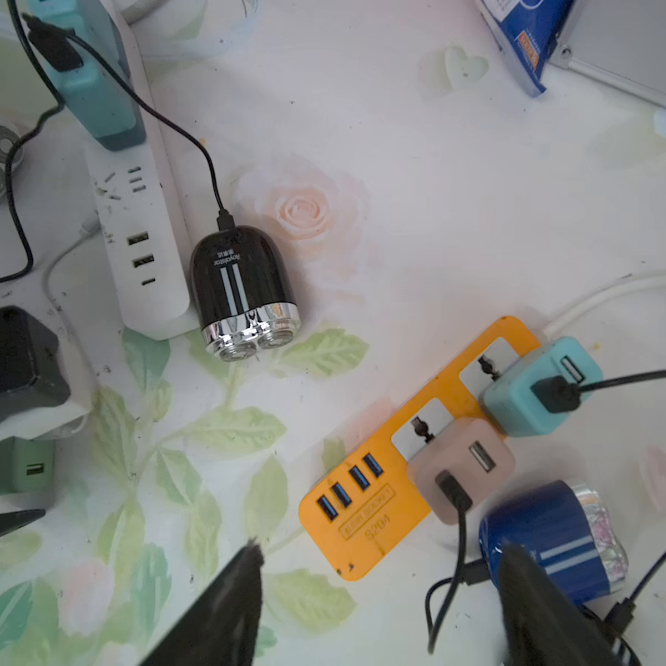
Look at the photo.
If you were aiming the camera, would you swing it right or left to put the white power strip at <140, 230> dead centre?
left
If this photo were turned upside down, which would then appear higher in it: the white power strip at <140, 230> or the blue shaver at <549, 535>?
the blue shaver
Which side of the teal charger at <88, 74>, right or left, should a spoon go if it must sit between the teal charger at <88, 74> and the orange power strip at <359, 513> in the picture?
right
After a quarter turn clockwise of the image, which of the teal charger at <88, 74> or the blue shaver at <549, 535> lies closer to the left edge?
the blue shaver
Is the teal charger at <88, 74>'s center x pixel coordinate greater than the blue shaver at <549, 535>'s?
no
Sweeping left in the camera image, does the gripper travel toward or away from the blue shaver at <549, 535>?
away from
